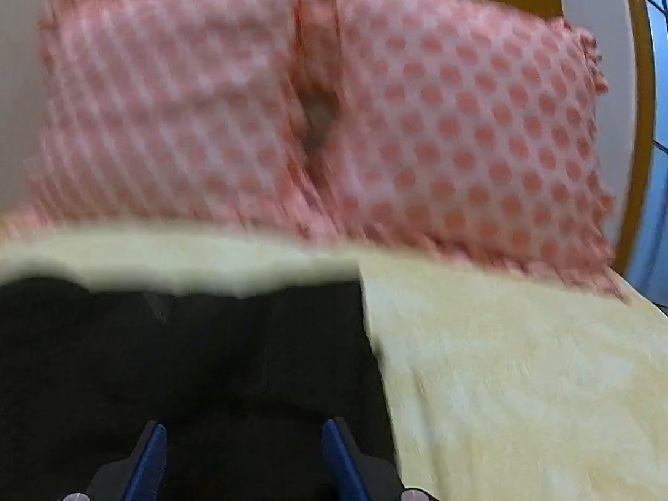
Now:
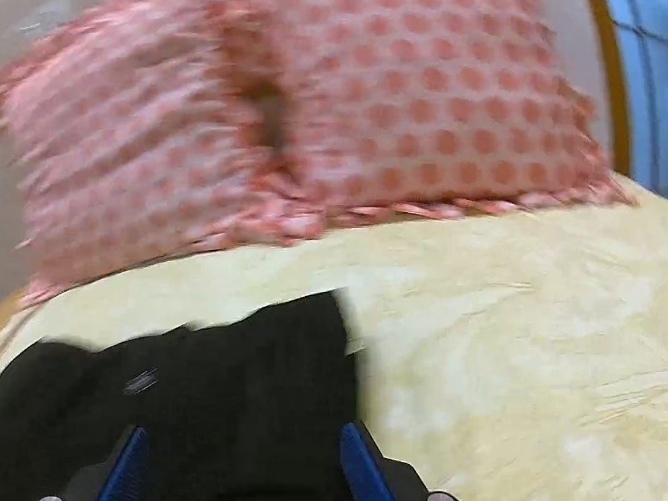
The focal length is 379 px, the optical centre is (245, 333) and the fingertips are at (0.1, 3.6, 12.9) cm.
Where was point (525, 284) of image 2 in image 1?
[523, 340]
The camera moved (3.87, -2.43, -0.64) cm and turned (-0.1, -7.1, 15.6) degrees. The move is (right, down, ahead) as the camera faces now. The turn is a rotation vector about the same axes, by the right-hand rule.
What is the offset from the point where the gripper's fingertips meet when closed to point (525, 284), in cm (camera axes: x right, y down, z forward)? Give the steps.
In image 1: (523, 340)
Lens distortion: too large to triangulate
Depth by eye ≈ 23.5 cm
Right of the camera ≈ 21.8 cm
Down from the camera ≈ -3.8 cm
Offset = (right, down, depth) - fingertips = (21.8, -3.8, 23.5) - (0.1, 3.6, 12.9) = (21.7, -7.4, 10.6) cm
Between the fingers? no
